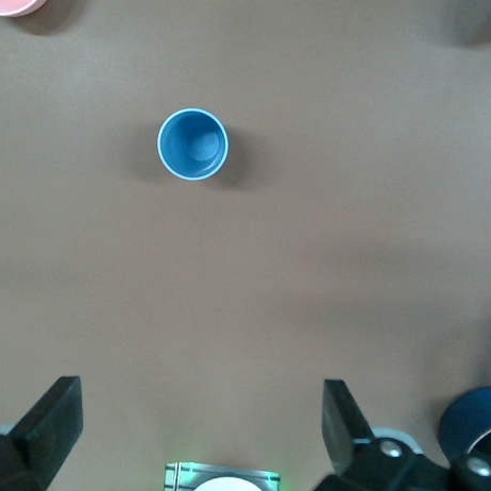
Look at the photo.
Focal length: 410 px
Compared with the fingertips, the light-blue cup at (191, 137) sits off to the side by 4.1 cm left.
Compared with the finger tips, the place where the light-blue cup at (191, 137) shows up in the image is higher.
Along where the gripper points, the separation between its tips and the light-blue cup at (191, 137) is 41.2 cm.
